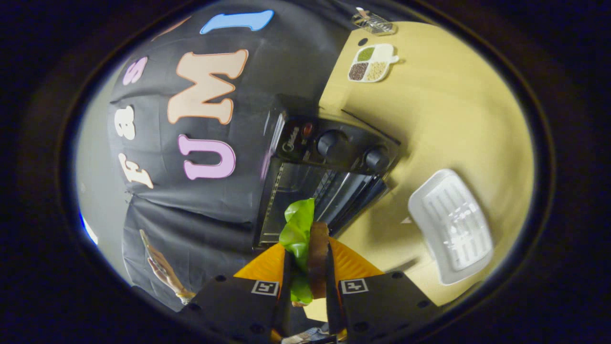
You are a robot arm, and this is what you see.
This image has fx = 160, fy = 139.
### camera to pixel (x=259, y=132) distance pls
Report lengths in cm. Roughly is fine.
That's 62 cm.

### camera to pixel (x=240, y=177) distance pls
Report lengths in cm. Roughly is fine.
That's 76 cm.

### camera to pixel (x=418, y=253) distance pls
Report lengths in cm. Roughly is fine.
That's 16 cm.

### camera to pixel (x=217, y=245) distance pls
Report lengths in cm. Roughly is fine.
That's 83 cm.

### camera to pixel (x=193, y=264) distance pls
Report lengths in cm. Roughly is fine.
That's 72 cm.

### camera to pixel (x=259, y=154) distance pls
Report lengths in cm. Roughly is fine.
That's 70 cm.

